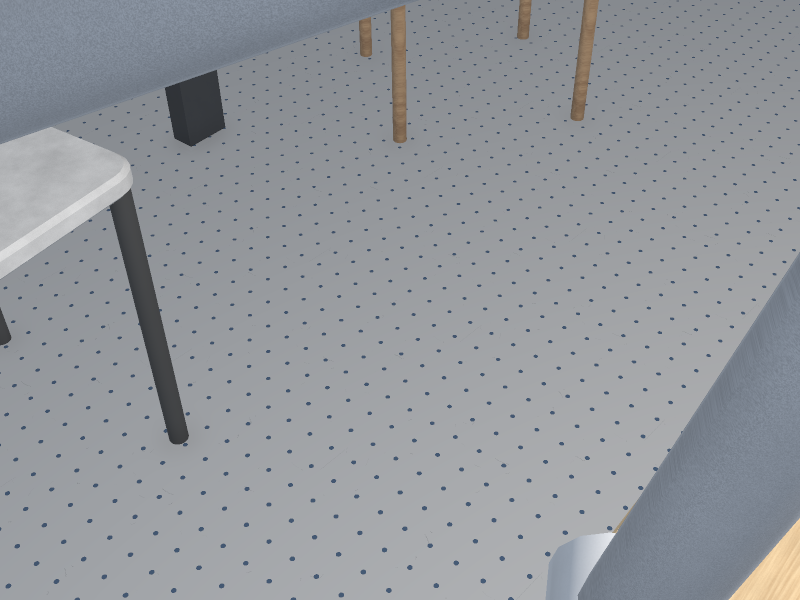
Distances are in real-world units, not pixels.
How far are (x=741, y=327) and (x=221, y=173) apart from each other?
100.3 centimetres

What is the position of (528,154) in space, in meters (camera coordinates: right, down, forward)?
(0.256, -0.290, 1.945)

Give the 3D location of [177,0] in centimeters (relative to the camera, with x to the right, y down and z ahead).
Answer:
(-4.8, -6.5, 21.0)

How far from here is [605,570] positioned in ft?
1.159

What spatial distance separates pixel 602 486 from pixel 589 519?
0.060 meters

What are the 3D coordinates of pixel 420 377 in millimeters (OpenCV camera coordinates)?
(31, 118, 1485)

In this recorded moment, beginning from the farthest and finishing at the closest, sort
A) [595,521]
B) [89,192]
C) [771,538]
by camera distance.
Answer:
[595,521] > [89,192] > [771,538]

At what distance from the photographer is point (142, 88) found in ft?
0.771

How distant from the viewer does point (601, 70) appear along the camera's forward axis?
220.0 centimetres

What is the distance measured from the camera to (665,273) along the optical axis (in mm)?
1663

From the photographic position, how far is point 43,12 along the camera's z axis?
0.721ft

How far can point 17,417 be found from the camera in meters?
1.433

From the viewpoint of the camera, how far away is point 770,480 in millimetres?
281

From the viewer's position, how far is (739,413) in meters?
0.279

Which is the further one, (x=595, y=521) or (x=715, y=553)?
(x=595, y=521)

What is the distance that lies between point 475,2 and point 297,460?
1516mm

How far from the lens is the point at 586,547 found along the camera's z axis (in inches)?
15.50

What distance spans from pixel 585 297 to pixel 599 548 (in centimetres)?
125.3

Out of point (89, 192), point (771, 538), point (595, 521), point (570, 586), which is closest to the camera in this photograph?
point (771, 538)

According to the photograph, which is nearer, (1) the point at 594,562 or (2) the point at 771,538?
(2) the point at 771,538

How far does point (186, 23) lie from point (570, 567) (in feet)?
0.889

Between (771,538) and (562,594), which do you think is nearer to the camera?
(771,538)

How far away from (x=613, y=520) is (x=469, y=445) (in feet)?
0.735
